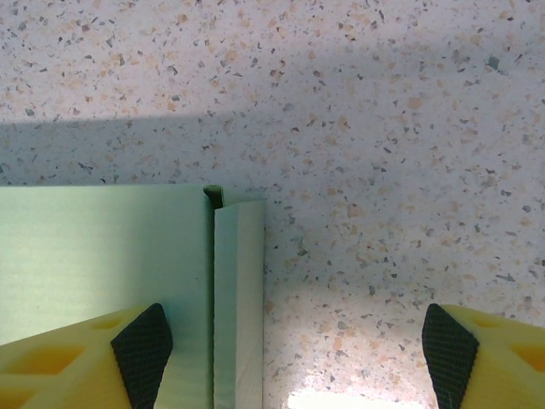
Say whether the narrow edge strip is left of the gripper.

Yes

In this picture, how far from the camera is the narrow edge strip (meters)? Digits only.

0.111

